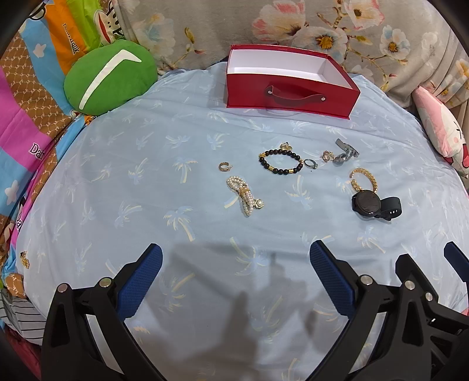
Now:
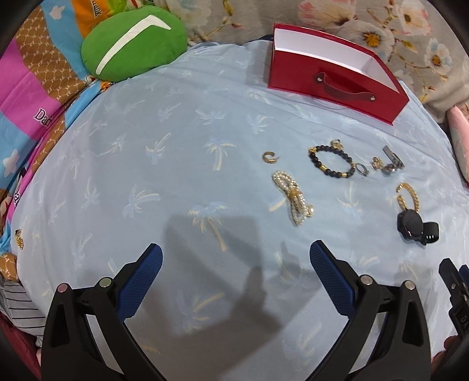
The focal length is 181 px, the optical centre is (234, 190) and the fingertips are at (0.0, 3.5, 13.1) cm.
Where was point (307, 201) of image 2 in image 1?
[255, 196]
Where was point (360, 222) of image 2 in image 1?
[309, 208]
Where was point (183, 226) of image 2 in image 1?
[160, 227]
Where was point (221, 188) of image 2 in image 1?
[187, 195]
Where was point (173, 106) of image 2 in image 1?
[148, 135]
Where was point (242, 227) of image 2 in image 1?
[204, 222]
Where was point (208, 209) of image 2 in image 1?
[178, 213]
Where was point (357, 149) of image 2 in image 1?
[307, 147]
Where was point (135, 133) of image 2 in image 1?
[118, 161]
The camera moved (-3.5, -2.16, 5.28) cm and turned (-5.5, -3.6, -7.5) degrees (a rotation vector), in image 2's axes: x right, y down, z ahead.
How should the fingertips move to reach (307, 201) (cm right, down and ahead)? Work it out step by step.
Match in image 1: (255, 196)
Lens distortion: too large to triangulate
Depth by eye ≈ 19.0 cm
Right of the camera ≈ 8.1 cm
Down from the camera ≈ 1.3 cm
From the fingertips = (right, down, depth) − fingertips = (8.1, 1.3, 19.0) − (0.0, 3.5, 13.1) = (8.1, -2.2, 5.9) cm
Would closing now pinch that exact spot? no
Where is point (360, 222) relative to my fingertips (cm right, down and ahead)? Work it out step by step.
Match in image 1: (309, 208)
Lens distortion: too large to triangulate
Depth by eye ≈ 17.4 cm
Right of the camera ≈ 14.9 cm
Down from the camera ≈ 3.9 cm
From the fingertips = (right, down, depth) − fingertips = (14.9, 3.9, 17.4) − (0.0, 3.5, 13.1) = (14.9, 0.4, 4.3) cm
Would closing now pinch that exact spot? no
